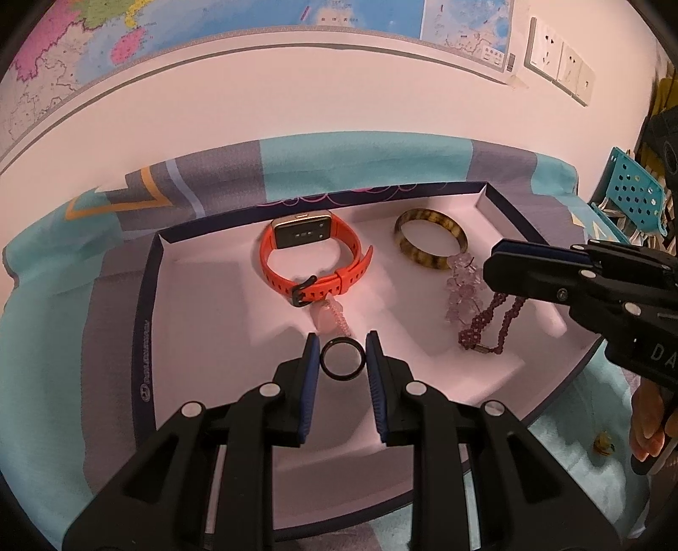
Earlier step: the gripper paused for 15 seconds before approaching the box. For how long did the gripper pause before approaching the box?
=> The gripper paused for 15 seconds.
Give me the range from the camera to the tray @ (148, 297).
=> About 4.9 inches.
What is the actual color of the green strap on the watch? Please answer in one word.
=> Red
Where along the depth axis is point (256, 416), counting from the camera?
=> About 2.6 inches.
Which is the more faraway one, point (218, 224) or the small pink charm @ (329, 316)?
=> Point (218, 224).
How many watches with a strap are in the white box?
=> There is one watch in the box.
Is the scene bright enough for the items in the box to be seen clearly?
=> Yes, the lighting is sufficient for the items in the box to be seen clearly.
